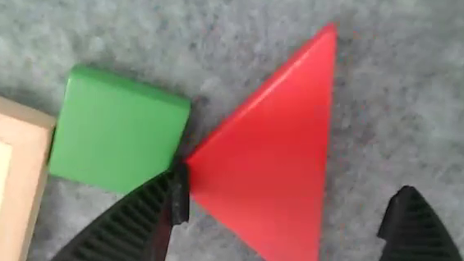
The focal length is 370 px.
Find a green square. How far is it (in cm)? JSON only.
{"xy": [118, 130], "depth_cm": 11.1}
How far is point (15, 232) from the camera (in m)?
0.125
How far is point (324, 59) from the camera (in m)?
0.101
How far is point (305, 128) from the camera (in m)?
0.110
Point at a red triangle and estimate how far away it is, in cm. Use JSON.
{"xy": [273, 159], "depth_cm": 11.5}
